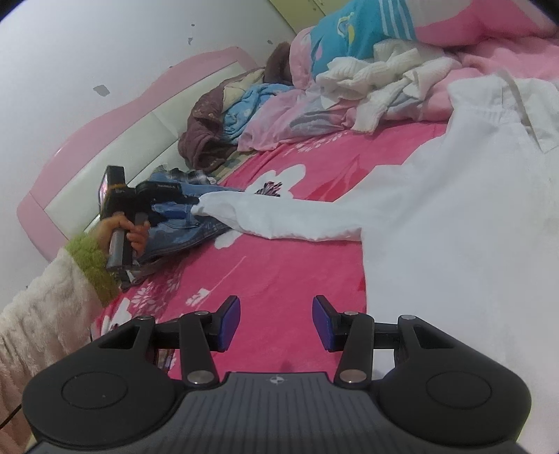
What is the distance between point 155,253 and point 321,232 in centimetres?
37.3

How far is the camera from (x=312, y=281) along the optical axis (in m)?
0.28

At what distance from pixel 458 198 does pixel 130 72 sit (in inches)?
55.06

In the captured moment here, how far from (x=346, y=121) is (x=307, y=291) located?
1.483 ft

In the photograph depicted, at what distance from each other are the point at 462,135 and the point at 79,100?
1356 mm

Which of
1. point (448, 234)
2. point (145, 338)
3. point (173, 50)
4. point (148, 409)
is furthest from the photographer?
point (173, 50)

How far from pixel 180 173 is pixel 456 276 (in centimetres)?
70.3

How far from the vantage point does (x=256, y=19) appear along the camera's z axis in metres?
1.44

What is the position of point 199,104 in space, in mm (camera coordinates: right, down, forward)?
(-325, -558, 950)

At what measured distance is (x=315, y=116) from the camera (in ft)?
1.97

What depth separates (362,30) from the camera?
46.5cm

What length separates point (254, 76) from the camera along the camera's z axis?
1.14m

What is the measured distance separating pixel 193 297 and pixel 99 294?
158mm

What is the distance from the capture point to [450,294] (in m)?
0.17

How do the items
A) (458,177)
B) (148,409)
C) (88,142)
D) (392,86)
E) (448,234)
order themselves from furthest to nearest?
(88,142), (392,86), (458,177), (448,234), (148,409)

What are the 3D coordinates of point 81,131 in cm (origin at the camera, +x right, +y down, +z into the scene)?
(-83.1, -45.6, 80.1)

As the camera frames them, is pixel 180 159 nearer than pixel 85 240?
No

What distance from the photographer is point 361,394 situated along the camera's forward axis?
0.05 m

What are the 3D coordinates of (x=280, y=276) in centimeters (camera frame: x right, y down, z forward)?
(0.3, 4.6, 31.8)

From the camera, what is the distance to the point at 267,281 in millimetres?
326

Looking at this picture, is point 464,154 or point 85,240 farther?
point 85,240

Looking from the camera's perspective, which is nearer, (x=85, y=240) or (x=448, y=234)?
(x=448, y=234)

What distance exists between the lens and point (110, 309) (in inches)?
23.31
